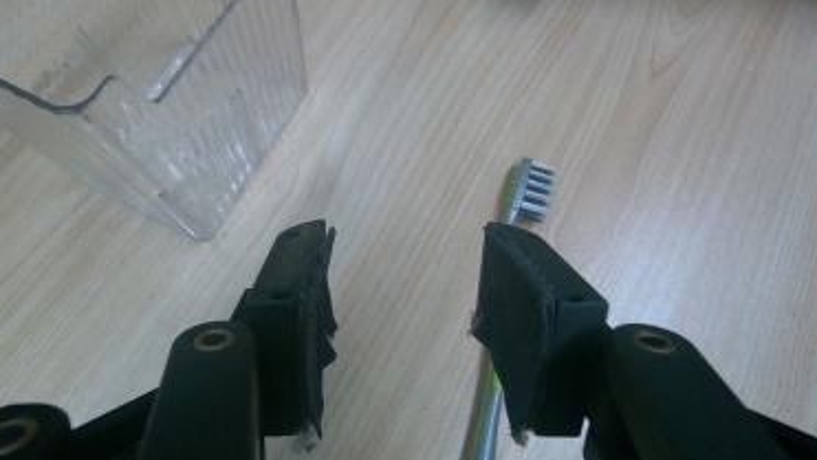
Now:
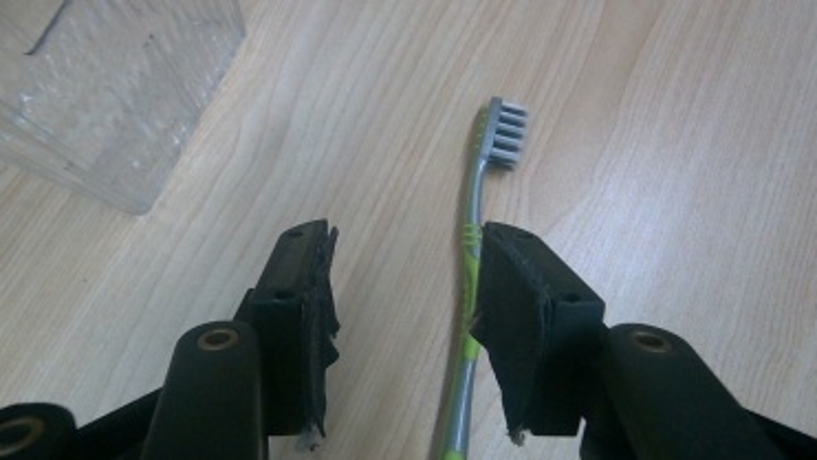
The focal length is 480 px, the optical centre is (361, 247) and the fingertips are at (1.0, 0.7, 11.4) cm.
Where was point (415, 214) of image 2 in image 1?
[450, 256]
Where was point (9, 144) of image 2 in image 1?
[123, 170]
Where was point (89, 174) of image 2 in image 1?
[166, 203]
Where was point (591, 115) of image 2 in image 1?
[611, 178]
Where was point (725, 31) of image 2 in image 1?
[733, 112]
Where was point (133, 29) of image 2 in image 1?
[226, 85]
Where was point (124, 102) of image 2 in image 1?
[209, 142]
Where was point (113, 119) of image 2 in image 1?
[197, 156]
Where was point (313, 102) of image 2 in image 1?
[364, 153]
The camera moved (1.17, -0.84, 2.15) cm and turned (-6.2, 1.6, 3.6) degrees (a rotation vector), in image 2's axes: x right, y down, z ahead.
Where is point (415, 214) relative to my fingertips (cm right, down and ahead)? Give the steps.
Match in image 1: (450, 256)
Lens distortion: small
With the camera's turn undone = (450, 256) rotated by (6.2, -1.6, -3.6) degrees = (435, 199)
Disparity in x = 435 − 415 = 20 px
Pixels from centre = 435 − 361 = 74 px
Depth = (focal length × move right − pixels from centre × move ahead) ÷ disparity = (480 × 1.17 − 74 × 2.15) ÷ 20 = (561.6 − 159.1) ÷ 20 = 402.5 ÷ 20 = 20.1 cm
Right of the camera = (x − centre x) × depth ÷ focal length = (415 − 361) × 20.1 ÷ 480 = 2.3 cm
Down from the camera = (y − centre y) × depth ÷ focal length = (214 − 247) × 20.1 ÷ 480 = -1.4 cm
From the fingertips = (right, down, depth) − fingertips = (2.3, -1.4, 20.1) − (1.0, 0.7, 11.4) = (1.3, -2.1, 8.7) cm
Between the fingers? no
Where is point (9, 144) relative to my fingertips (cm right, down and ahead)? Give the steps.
Match in image 1: (123, 170)
Lens distortion: small
With the camera's turn undone = (123, 170) rotated by (6.2, -1.6, -3.6) degrees = (94, 130)
Disparity in x = 94 − 9 = 85 px
Pixels from centre = 94 − 361 = -267 px
Depth = (focal length × move right − pixels from centre × move ahead) ÷ disparity = (480 × 1.17 − (-267) × 2.15) ÷ 85 = (561.6 − (-574.05)) ÷ 85 = 1135.65 ÷ 85 = 13.4 cm
Right of the camera = (x − centre x) × depth ÷ focal length = (9 − 361) × 13.4 ÷ 480 = -9.8 cm
Down from the camera = (y − centre y) × depth ÷ focal length = (144 − 247) × 13.4 ÷ 480 = -2.9 cm
From the fingertips = (right, down, depth) − fingertips = (-9.8, -2.9, 13.4) − (1.0, 0.7, 11.4) = (-10.8, -3.6, 2.0) cm
Between the fingers? no
